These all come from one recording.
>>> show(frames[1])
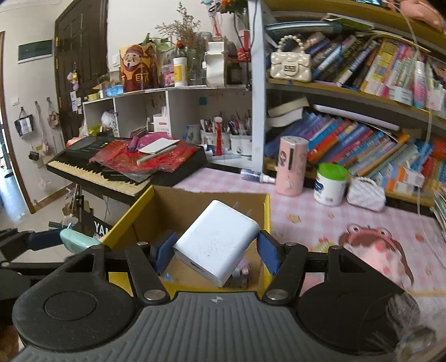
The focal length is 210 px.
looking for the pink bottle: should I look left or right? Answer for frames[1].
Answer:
right
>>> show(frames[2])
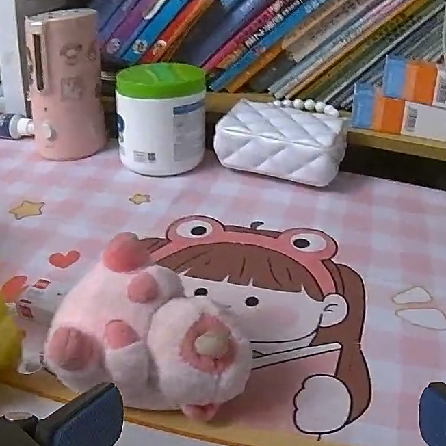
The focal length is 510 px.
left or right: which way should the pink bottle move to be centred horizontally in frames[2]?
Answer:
right
